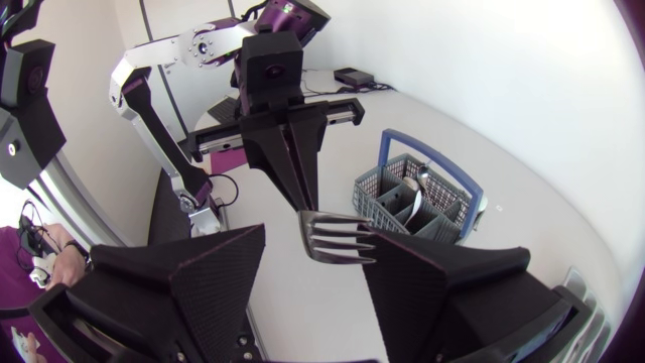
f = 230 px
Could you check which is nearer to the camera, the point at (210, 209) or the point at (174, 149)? The point at (174, 149)
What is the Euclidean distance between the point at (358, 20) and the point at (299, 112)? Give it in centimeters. 119.3cm
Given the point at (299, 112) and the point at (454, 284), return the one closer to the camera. The point at (454, 284)
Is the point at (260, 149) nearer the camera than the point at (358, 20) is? Yes
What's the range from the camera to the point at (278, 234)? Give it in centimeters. 50.8cm
